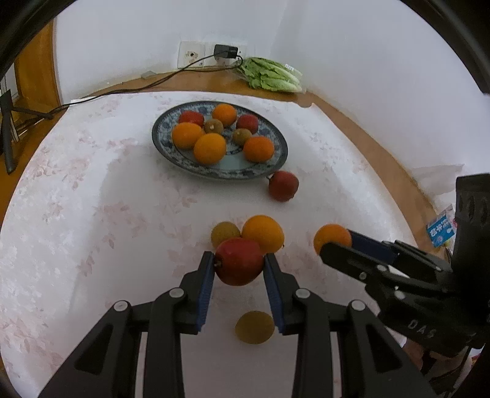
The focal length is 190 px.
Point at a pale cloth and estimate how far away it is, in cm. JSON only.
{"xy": [104, 223], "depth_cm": 13.9}
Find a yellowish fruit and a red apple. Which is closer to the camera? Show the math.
Yellowish fruit: pixel (261, 228), depth ~ 14.3 cm
Red apple: pixel (239, 260), depth ~ 10.6 cm
Comparison: 10.6 < 14.3
Closer: red apple
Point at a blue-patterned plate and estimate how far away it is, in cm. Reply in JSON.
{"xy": [233, 166], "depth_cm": 21.0}
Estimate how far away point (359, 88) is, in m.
0.44
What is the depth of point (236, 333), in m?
0.11
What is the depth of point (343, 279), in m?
0.17
